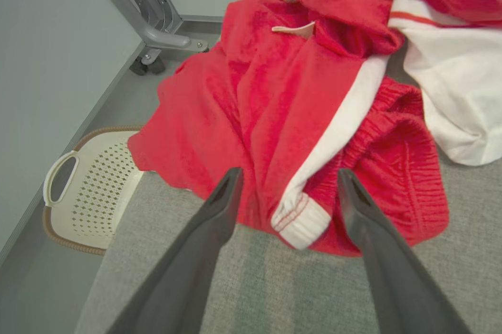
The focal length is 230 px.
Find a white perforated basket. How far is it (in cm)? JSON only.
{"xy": [93, 190], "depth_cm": 51.4}
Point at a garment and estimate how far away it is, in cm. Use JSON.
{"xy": [179, 137], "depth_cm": 16.9}
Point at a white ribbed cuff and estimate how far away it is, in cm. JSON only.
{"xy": [303, 223], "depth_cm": 9.6}
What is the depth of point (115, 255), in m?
0.164
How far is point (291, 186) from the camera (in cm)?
9.7
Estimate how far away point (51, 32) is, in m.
0.478
